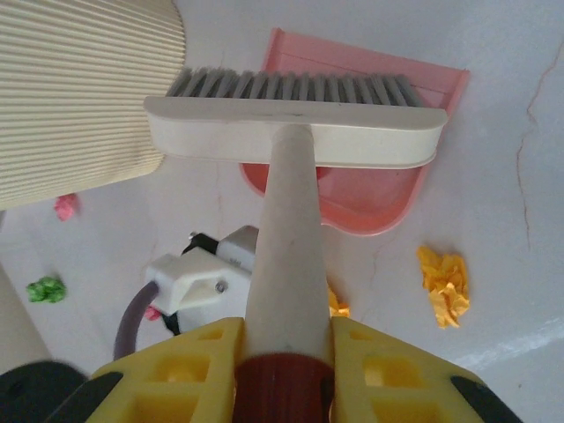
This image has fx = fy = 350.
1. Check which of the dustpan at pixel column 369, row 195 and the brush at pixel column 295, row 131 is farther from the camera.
dustpan
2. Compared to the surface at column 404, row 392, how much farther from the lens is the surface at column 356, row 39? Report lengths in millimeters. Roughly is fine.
189
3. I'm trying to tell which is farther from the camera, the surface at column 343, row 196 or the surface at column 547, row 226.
surface at column 343, row 196
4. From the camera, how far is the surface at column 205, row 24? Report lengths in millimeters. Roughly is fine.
318
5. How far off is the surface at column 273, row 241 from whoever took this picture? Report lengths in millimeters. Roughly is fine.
103
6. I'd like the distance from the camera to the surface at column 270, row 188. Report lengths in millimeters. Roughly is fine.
128
